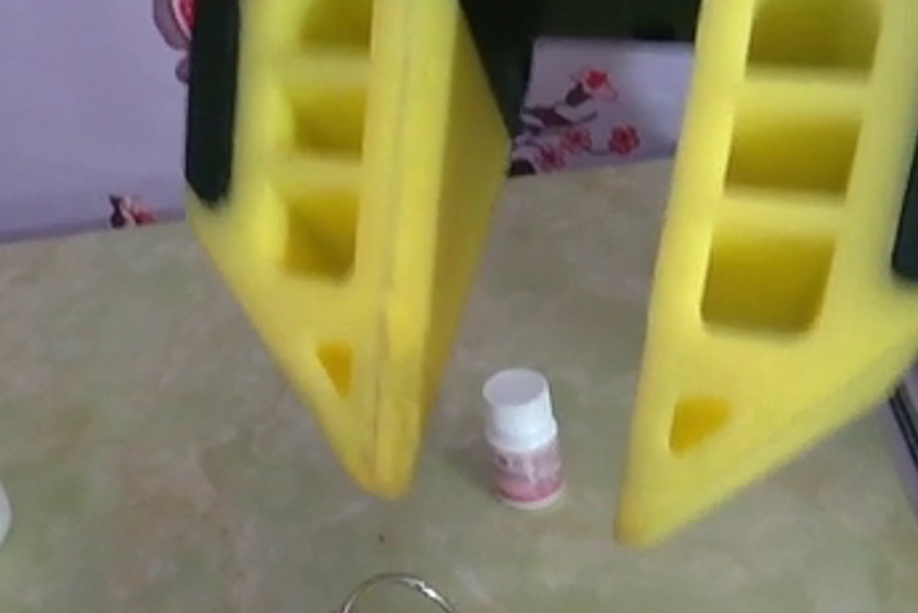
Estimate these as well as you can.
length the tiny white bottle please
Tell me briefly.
close to 0.057m
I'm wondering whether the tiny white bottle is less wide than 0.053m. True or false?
true
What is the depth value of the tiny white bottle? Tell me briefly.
The camera is 0.399m from the tiny white bottle.
